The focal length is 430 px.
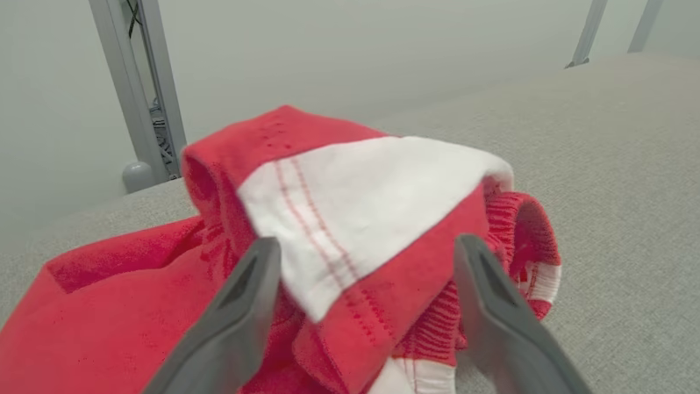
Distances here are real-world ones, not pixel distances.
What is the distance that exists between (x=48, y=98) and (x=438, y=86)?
0.638 metres

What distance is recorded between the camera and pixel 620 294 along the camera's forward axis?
0.703ft

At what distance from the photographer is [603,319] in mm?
200

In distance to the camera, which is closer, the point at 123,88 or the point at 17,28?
the point at 17,28

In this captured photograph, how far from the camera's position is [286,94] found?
68.6 cm

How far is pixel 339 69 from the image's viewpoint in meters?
0.718

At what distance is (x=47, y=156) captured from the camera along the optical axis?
0.536 m

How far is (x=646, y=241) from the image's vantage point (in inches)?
9.78

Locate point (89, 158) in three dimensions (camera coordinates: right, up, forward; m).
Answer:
(-0.339, 0.050, 0.566)

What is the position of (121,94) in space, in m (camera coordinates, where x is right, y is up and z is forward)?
(-0.288, 0.129, 0.550)

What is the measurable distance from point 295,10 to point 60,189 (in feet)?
1.308

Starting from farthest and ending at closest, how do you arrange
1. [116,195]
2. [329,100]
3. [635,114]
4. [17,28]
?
[329,100], [116,195], [17,28], [635,114]

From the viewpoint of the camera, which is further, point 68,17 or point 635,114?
point 68,17

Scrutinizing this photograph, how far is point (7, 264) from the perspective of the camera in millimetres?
303

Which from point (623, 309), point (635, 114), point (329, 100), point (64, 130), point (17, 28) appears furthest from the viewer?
point (329, 100)

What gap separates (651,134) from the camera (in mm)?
359

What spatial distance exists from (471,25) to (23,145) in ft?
2.406

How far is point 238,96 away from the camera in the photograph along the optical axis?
2.115ft

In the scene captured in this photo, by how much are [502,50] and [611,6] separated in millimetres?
323

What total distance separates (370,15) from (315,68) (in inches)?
4.82

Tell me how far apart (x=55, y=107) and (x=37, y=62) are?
5.4 cm

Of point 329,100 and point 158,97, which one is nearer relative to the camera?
point 158,97

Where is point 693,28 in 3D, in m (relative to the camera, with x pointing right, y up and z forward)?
(0.737, 0.363, 0.892)
